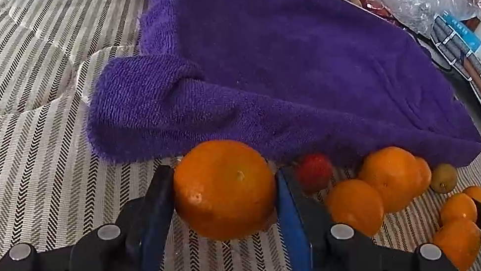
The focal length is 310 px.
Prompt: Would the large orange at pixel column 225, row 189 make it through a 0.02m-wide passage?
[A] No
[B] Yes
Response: [A] No

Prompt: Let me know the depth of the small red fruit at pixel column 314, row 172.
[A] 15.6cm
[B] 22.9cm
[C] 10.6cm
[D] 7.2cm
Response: [A] 15.6cm

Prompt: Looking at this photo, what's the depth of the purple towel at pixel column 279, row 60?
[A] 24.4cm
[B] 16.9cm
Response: [A] 24.4cm

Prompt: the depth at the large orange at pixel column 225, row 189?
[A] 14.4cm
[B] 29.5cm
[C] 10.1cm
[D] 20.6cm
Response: [C] 10.1cm

